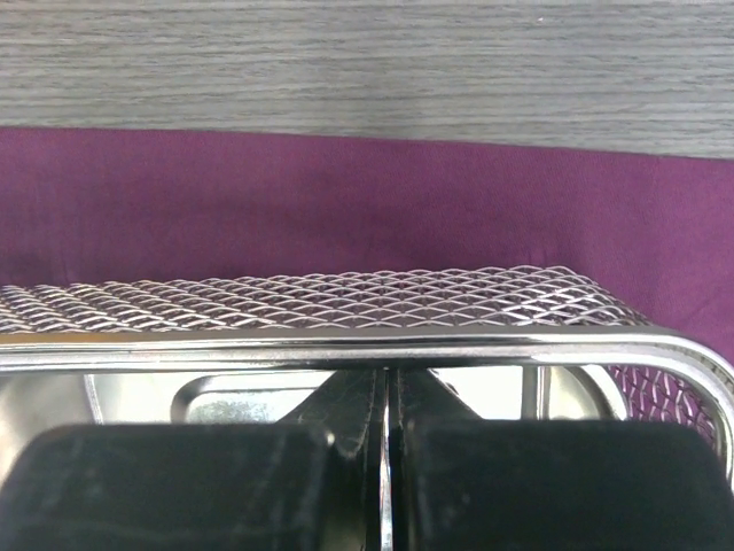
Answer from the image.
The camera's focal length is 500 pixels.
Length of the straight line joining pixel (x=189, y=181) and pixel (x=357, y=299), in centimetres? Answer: 6.8cm
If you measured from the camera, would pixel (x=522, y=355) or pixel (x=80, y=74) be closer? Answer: Pixel (x=522, y=355)
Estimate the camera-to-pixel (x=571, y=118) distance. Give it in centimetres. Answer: 13.6cm
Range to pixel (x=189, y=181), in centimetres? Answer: 14.9cm
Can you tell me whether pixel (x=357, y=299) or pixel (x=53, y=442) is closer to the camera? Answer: Pixel (x=53, y=442)
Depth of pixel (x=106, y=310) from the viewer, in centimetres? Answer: 11.4cm
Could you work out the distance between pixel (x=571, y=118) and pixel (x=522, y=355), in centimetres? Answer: 8.5cm
